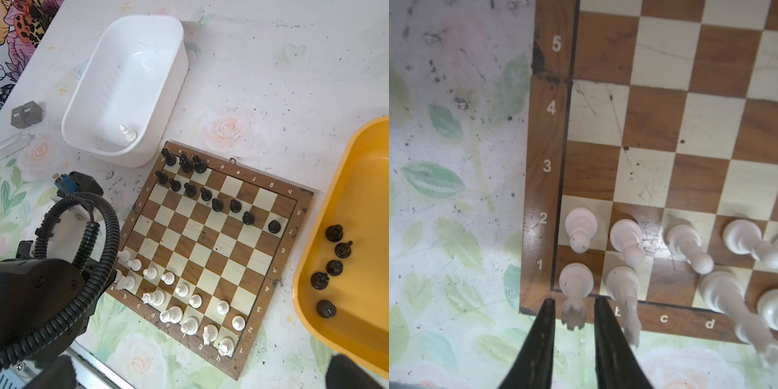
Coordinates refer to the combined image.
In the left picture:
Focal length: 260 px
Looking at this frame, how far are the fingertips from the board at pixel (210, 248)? 10.3 in
